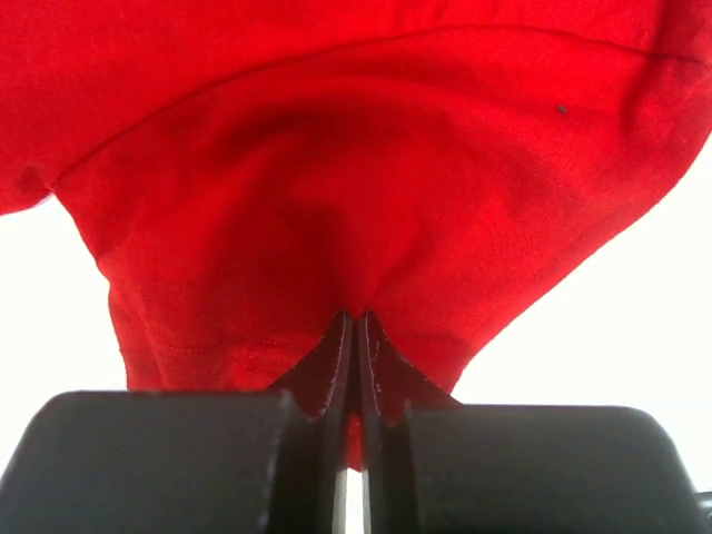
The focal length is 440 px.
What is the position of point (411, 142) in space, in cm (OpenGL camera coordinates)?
(1.7, 4.0, -13.5)

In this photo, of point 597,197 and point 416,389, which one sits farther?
point 597,197

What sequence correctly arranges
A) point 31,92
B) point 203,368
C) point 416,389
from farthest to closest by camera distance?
point 203,368
point 31,92
point 416,389

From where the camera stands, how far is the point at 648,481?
0.029m

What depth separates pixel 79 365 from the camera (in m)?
0.152

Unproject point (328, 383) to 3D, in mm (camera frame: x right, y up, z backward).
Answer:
(-6, -21, -85)

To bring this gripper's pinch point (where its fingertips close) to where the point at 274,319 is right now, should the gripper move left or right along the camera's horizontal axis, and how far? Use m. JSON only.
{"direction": "left", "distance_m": 0.027}

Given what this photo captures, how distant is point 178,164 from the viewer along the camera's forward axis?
0.133 metres

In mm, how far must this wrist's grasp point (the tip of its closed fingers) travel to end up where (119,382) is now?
87

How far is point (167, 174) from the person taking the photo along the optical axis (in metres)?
0.134

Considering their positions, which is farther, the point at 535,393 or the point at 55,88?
the point at 535,393

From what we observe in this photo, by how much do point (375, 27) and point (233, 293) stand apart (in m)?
0.092

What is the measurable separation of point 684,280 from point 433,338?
93 millimetres

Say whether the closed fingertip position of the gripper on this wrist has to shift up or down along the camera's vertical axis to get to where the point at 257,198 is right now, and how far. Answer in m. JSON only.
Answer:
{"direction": "up", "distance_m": 0.041}

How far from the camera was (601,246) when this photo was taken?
0.468 feet

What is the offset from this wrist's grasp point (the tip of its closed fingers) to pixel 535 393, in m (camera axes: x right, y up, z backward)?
(0.069, -0.028, -0.014)

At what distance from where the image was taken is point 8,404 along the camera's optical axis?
0.508 ft

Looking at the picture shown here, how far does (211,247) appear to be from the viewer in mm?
137

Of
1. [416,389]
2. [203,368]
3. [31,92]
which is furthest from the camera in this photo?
[203,368]

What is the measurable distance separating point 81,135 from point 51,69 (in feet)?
0.058

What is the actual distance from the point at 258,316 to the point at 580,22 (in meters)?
0.134

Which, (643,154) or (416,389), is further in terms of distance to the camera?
(643,154)

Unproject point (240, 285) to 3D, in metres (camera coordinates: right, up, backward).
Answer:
(-0.038, -0.004, -0.143)

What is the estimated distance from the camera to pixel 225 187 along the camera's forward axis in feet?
0.441

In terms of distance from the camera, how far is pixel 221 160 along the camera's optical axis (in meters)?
0.133

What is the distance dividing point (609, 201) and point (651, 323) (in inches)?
2.11

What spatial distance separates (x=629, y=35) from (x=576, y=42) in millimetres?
16
